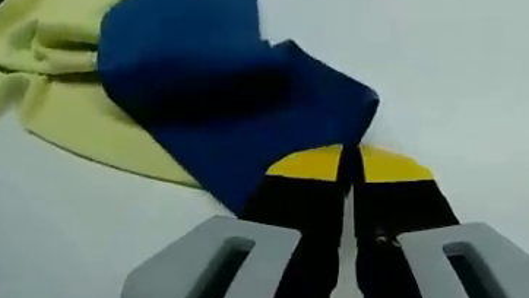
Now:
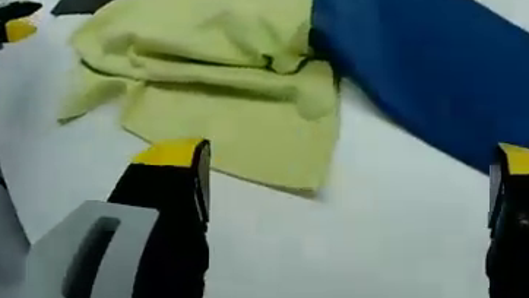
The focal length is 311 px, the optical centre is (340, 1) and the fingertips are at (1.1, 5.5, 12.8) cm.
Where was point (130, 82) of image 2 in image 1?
[34, 77]
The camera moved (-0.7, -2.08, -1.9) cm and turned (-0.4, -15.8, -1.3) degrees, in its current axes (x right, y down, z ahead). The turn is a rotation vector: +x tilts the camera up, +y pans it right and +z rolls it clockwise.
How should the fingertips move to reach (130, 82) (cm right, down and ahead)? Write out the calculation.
Same point in image 1: (34, 77)
Lens distortion: too large to triangulate
Depth by eye ≈ 24.3 cm
Right of the camera ≈ -20.3 cm
Down from the camera ≈ 7.8 cm
From the fingertips = (right, down, depth) - fingertips = (-20.3, 7.8, 24.3) - (1.1, 5.5, 12.8) = (-21.4, 2.3, 11.5) cm
Between the fingers? no
